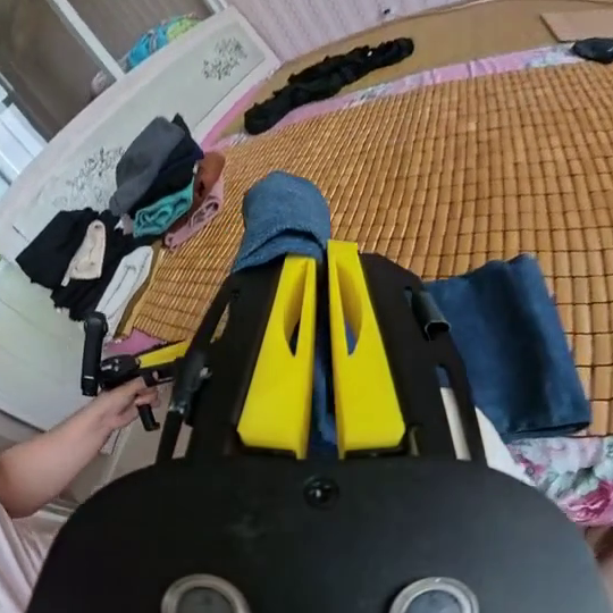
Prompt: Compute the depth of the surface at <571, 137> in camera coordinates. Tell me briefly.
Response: Estimated at 40.7cm.

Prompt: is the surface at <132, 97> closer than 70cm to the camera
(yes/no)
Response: no

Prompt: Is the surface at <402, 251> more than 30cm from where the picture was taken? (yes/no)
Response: yes

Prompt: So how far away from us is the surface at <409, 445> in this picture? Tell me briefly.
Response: About 6.3cm.

